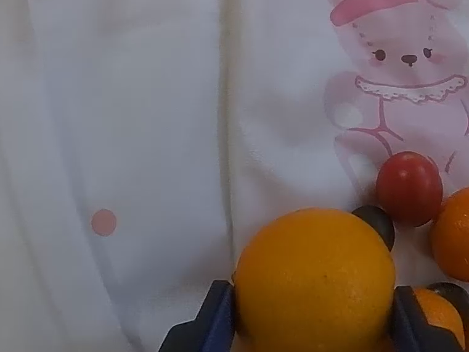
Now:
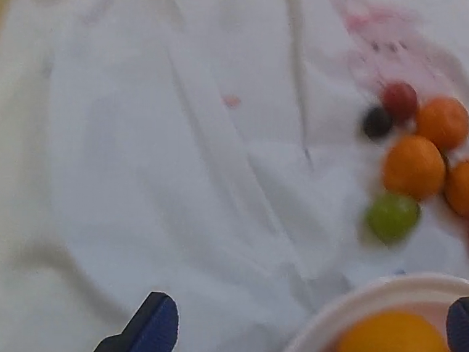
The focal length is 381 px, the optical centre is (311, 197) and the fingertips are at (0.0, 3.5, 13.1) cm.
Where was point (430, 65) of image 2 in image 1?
out of view
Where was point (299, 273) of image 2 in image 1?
out of view
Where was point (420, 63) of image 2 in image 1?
[453, 97]
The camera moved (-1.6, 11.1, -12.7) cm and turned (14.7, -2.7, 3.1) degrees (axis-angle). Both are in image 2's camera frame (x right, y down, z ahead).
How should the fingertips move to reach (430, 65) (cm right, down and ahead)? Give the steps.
Same point in image 1: out of view, so can't triangulate
Estimated depth ≈ 31.7 cm
Right of the camera ≈ 10.7 cm
Down from the camera ≈ -11.9 cm
Offset = (right, down, depth) - fingertips = (10.7, -11.9, 31.7) - (0.0, 3.5, 13.1) = (10.7, -15.4, 18.6) cm
Would the fingertips close on that exact spot? no
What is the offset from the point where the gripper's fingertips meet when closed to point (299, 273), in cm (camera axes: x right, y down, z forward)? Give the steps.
Same point in image 1: out of view, so can't triangulate
Estimated depth ≈ 20.8 cm
Right of the camera = (x - centre x) × depth / focal length = (299 - 311) × 20.8 / 381 = -0.7 cm
Down from the camera = (y - centre y) × depth / focal length = (273 - 197) × 20.8 / 381 = 4.1 cm
Offset = (right, down, depth) - fingertips = (-0.7, 4.1, 20.8) - (0.0, 3.5, 13.1) = (-0.7, 0.6, 7.7) cm
Would the fingertips close on that exact spot? no
